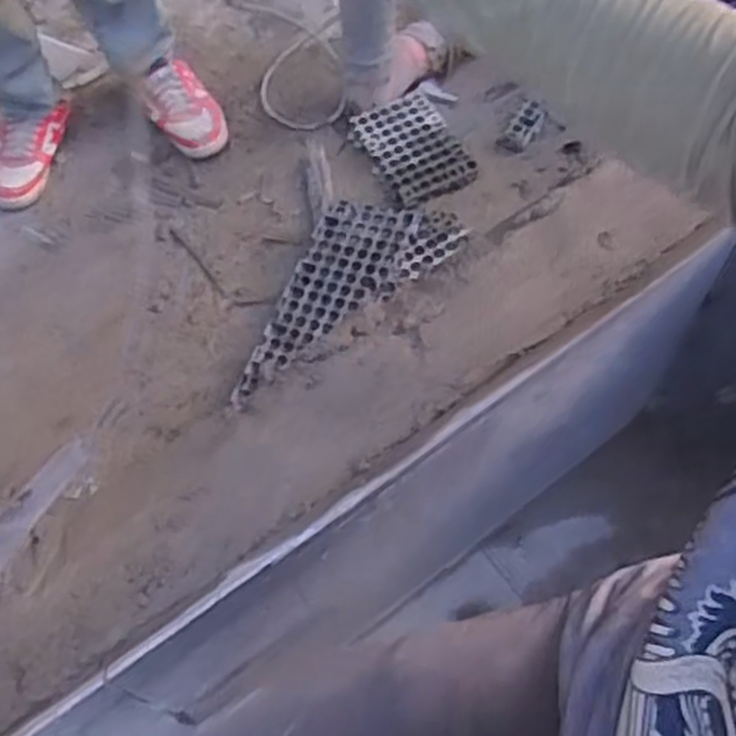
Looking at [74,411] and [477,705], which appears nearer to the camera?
[477,705]

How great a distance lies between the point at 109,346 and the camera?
132.9 centimetres

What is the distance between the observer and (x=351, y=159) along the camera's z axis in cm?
145.8

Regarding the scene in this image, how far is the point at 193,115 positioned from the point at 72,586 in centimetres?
114.8

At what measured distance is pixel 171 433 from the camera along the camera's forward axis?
4.094 ft

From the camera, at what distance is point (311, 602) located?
0.665 meters

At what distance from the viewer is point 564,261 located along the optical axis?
25.48 inches

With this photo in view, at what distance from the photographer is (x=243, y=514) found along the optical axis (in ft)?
1.871

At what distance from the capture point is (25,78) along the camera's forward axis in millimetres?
1333

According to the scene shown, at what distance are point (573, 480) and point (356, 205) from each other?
603 mm

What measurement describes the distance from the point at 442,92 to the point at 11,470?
96.0 cm

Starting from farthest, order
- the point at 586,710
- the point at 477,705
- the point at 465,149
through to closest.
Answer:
the point at 465,149 > the point at 477,705 > the point at 586,710

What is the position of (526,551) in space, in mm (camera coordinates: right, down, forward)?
(175, 200, 938)

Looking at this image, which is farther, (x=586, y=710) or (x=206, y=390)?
(x=206, y=390)

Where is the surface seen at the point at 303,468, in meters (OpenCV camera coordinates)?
(-0.044, 0.068, 0.577)

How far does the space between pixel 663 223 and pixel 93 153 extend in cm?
120.1

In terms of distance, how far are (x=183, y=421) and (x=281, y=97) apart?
0.730 m

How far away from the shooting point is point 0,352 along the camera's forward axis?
4.310 feet

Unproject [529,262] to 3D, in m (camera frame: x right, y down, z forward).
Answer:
(0.125, -0.084, 0.648)

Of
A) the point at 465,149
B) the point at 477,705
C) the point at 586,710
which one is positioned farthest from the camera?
the point at 465,149

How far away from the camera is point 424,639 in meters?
0.615

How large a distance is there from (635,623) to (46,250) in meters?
1.214

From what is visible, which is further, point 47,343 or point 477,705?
point 47,343
